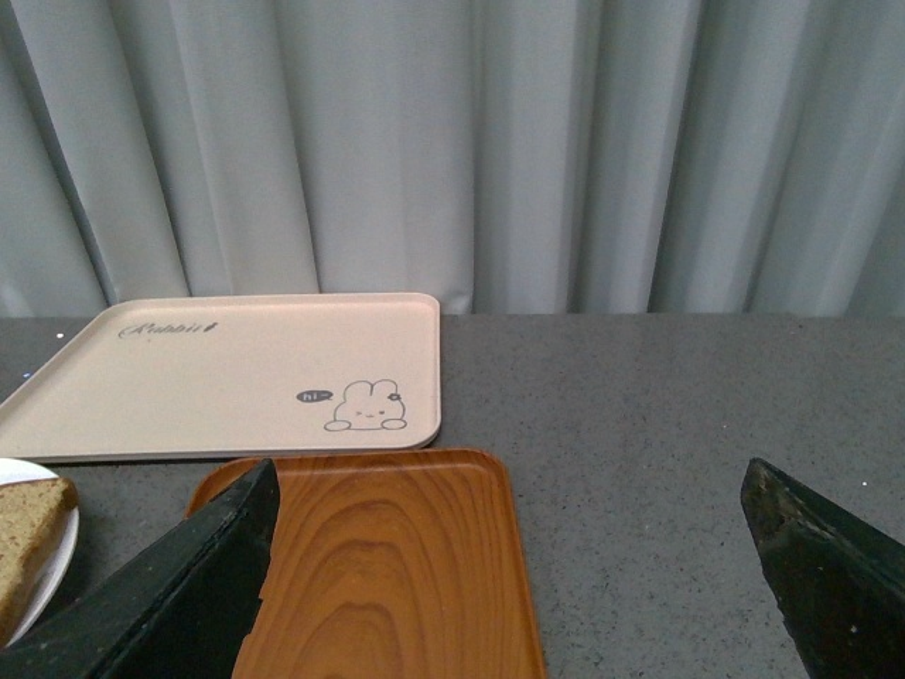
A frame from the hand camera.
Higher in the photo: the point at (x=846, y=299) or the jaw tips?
the point at (x=846, y=299)
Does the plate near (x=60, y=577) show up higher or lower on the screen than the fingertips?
lower
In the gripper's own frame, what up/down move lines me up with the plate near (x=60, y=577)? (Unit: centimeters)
21.0 cm down
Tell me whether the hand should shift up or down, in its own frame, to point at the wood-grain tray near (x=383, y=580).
down
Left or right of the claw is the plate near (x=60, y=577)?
left
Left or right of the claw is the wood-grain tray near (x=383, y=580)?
left
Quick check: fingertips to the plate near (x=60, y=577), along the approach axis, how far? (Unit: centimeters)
~13.7 cm
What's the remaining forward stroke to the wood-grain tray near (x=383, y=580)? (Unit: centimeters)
~15.0 cm
